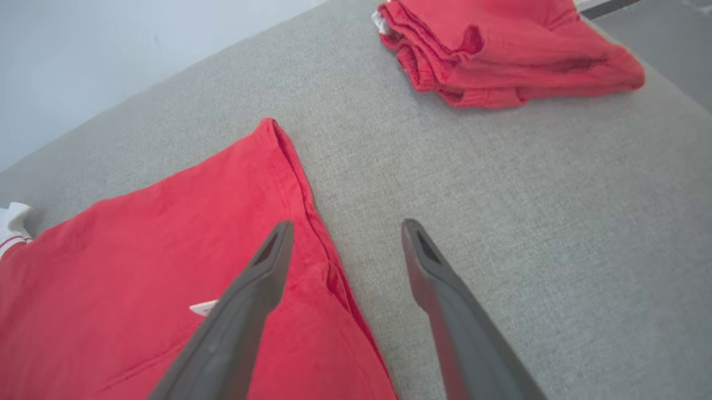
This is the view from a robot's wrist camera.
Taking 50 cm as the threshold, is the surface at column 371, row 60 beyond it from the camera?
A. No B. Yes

A. No

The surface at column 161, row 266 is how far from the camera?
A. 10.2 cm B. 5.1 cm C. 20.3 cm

C. 20.3 cm

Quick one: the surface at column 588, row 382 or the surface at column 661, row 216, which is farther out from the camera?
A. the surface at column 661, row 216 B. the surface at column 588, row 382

A. the surface at column 661, row 216

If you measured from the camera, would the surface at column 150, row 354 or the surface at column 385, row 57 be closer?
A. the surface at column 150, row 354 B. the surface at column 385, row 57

A. the surface at column 150, row 354

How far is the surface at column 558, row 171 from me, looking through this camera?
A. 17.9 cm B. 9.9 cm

A. 17.9 cm

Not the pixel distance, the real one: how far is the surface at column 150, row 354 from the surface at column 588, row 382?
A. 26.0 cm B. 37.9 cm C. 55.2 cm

A. 26.0 cm

